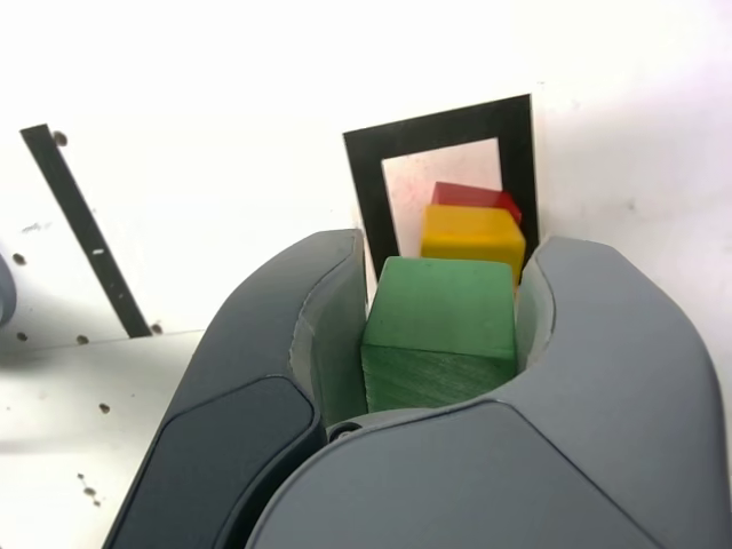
Prompt: The spot at pixel (531, 227) or the spot at pixel (182, 279): which one is nearer the camera?
Response: the spot at pixel (531, 227)

Prompt: How distant is the spot at pixel (466, 25) from the spot at pixel (679, 133)?
Response: 11.8 centimetres

Prompt: How far away from the viewer does the spot at pixel (679, 133) sit?
Response: 21.9 centimetres

Prompt: Camera-to-spot at pixel (65, 120) range?
Response: 25.7 centimetres

